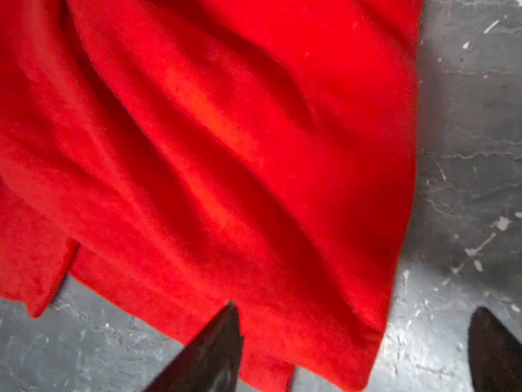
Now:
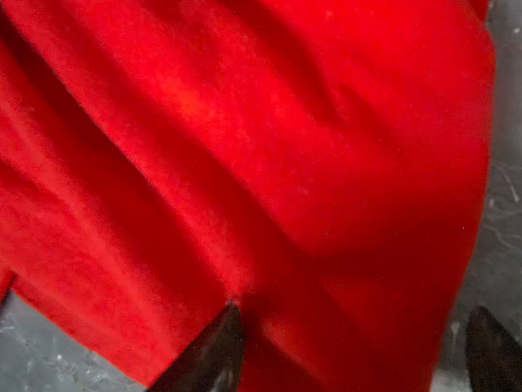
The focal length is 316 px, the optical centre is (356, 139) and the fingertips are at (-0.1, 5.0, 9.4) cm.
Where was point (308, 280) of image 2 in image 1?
[298, 243]
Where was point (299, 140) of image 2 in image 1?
[288, 141]
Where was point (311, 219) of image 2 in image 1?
[300, 196]
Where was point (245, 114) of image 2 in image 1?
[251, 125]
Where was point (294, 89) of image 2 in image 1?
[283, 106]
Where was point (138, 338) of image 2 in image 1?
[176, 290]
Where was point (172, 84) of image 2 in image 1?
[201, 107]
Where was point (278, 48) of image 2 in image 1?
[271, 79]
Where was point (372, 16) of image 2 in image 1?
[336, 55]
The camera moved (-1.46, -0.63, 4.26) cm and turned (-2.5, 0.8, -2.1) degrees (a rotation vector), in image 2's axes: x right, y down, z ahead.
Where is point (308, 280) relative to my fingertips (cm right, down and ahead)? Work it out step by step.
Match in image 1: (298, 243)
Lens distortion: small
With the camera's turn undone = (298, 243) rotated by (2.5, -0.8, 2.1) degrees = (291, 226)
Shift in y = 226 - 280 = -54 px
Pixels from centre = 226 - 139 = 87 px
Depth = (focal length × move down - pixels from centre × move ahead) / shift = (316 × (-0.63) - 87 × 4.26) / (-54) = (-199.08 - 370.62) / (-54) = -569.7 / (-54) = 10.6 cm
Right of the camera ≈ -1.6 cm
Down from the camera ≈ 4.4 cm
From the fingertips = (right, down, depth) - fingertips = (-1.6, 4.4, 10.6) - (-0.1, 5.0, 9.4) = (-1.5, -0.6, 1.2) cm
If I closed now, would that point be between the fingertips? maybe
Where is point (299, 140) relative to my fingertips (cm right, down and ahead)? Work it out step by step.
Match in image 1: (288, 141)
Lens distortion: small, but non-square pixels can throw off triangulation
Estimated depth ≈ 10.2 cm
Right of the camera = (x - centre x) × depth / focal length = (299 - 356) × 10.2 / 316 = -1.8 cm
Down from the camera = (y - centre y) × depth / focal length = (140 - 139) × 10.2 / 316 = 0.0 cm
From the fingertips = (right, down, depth) - fingertips = (-1.8, 0.0, 10.2) - (-0.1, 5.0, 9.4) = (-1.7, -5.0, 0.8) cm
If I closed now, would that point be between the fingertips? no
